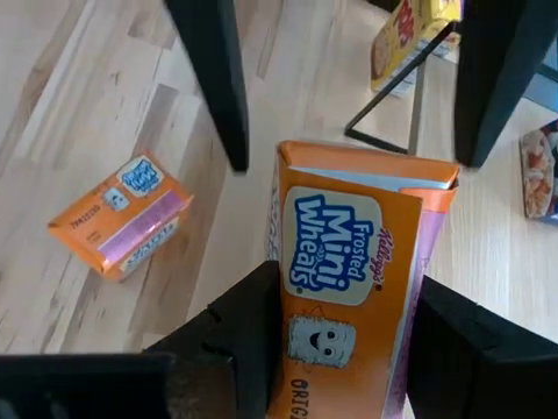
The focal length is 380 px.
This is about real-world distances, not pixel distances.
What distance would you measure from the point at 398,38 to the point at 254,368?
0.42m

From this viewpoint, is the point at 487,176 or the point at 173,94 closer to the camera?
the point at 487,176

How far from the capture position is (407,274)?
0.07 meters

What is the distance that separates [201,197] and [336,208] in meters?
0.30

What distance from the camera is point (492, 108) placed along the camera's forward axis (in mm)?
98

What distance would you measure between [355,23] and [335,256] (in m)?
0.48

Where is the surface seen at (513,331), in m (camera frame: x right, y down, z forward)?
(0.040, 0.021, 0.062)

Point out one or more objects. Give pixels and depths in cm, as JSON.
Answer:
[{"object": "held orange box", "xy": [350, 268], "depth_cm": 7.6}]

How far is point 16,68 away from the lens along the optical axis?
0.35 metres

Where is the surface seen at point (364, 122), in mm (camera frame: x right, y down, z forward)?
(102, -103, 443)

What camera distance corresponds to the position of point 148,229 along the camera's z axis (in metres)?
0.23

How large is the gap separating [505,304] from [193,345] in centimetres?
26.4

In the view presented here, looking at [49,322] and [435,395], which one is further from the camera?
[49,322]

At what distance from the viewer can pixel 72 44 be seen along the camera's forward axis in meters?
0.36

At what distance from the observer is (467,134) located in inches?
4.24

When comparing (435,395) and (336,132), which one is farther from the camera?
(336,132)

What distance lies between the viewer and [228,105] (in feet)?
0.33

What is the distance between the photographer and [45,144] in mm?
337
